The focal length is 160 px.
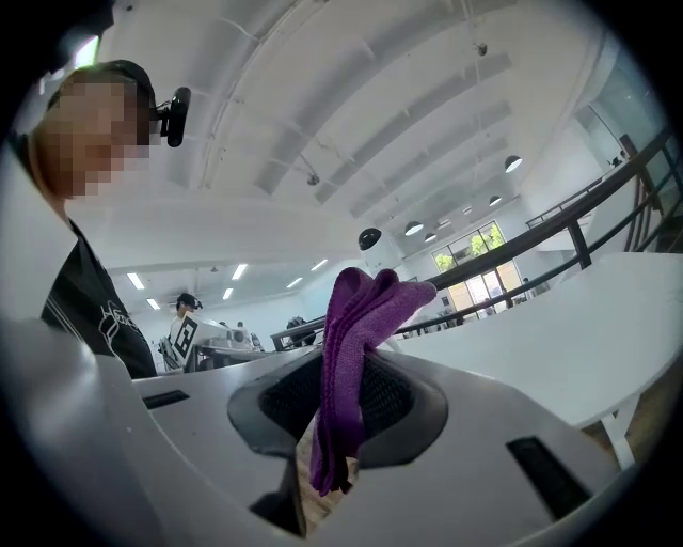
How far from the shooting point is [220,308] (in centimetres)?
590.7

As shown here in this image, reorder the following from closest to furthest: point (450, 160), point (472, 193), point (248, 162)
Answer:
point (248, 162) → point (450, 160) → point (472, 193)

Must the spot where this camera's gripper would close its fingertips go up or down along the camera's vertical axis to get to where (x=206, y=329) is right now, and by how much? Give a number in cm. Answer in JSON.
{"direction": "down", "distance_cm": 2.8}

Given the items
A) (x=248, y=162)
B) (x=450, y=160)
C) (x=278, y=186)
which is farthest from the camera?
(x=450, y=160)

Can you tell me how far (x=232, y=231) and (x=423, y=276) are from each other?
26.490 ft

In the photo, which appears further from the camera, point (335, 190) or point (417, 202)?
point (417, 202)

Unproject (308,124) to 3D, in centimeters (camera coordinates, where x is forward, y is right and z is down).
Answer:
(205.4, -53.5, -235.6)

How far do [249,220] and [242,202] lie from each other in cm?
38.9

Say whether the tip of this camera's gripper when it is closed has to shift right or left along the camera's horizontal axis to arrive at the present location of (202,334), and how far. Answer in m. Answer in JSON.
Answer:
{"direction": "left", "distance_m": 0.176}

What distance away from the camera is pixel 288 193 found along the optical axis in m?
3.52

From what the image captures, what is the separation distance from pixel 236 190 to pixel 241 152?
2.515 feet

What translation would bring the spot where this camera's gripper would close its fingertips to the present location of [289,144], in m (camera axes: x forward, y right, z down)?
(2.204, -0.901, -2.226)

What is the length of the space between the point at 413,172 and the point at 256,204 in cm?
421.4

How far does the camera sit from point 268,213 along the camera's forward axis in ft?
10.10

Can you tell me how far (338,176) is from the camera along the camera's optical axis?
3.68 metres

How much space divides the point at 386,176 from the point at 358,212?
4.986 ft

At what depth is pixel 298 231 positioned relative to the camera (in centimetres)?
362.1

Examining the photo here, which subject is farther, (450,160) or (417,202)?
(417,202)

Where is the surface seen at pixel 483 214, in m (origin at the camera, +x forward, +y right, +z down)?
(5.337, 6.058, -2.370)

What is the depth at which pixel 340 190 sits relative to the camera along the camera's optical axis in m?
4.13

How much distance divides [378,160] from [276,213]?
9.057 feet

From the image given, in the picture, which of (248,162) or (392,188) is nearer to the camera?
(248,162)

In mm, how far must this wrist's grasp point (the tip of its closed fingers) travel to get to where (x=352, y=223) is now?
5569

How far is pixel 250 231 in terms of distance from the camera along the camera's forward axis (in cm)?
271.1

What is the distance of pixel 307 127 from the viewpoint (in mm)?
2092

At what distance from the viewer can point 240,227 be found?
8.450 ft

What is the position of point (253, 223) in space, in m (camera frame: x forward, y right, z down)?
(2.782, -1.688, -0.876)
